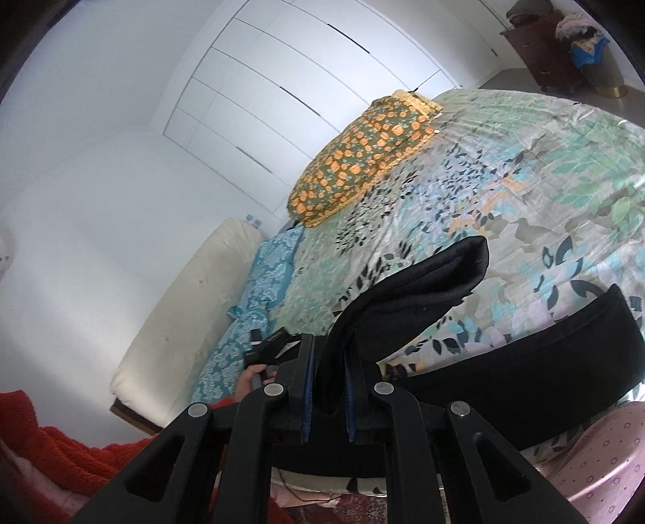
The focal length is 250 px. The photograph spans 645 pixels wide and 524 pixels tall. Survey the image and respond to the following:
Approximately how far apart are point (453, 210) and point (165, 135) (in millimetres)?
3241

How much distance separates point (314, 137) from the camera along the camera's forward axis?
7.495ft

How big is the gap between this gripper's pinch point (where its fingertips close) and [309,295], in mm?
901

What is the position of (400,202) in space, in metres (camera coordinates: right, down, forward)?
(0.272, -0.276, 0.855)

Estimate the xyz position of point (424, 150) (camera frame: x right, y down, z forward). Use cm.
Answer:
(43.5, -56.8, 94.5)

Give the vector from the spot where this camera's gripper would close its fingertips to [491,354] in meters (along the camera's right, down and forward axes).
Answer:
(0.229, 0.072, 0.151)

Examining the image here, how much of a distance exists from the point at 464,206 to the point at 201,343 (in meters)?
1.38

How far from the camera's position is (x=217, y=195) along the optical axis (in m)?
2.36

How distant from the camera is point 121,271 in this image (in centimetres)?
118.7

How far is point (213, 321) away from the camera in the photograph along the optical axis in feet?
4.48

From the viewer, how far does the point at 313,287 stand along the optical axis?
1048 millimetres

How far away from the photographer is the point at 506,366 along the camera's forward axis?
0.814 ft

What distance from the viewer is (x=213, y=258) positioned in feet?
5.45

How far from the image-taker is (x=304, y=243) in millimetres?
1612

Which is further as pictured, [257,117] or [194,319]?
[257,117]

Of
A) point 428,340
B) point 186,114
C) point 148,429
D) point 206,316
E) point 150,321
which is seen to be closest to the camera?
point 428,340

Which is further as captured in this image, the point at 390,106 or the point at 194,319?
the point at 194,319

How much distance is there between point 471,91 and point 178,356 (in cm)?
214.0

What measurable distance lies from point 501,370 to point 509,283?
6.43 inches

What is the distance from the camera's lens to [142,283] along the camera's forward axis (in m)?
1.26

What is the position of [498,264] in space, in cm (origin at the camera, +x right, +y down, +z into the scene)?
(31.8, -2.3, 37.9)

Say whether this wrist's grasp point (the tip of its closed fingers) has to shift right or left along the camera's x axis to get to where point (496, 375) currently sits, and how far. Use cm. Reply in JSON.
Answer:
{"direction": "right", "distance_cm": 22.4}

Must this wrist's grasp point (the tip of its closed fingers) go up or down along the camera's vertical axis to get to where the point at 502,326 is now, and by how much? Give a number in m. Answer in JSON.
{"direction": "down", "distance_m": 0.040}

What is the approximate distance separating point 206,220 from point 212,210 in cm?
18.7

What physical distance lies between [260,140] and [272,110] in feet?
1.23

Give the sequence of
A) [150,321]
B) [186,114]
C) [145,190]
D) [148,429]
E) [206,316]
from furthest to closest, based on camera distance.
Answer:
1. [186,114]
2. [145,190]
3. [206,316]
4. [150,321]
5. [148,429]

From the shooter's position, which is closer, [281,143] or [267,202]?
[281,143]
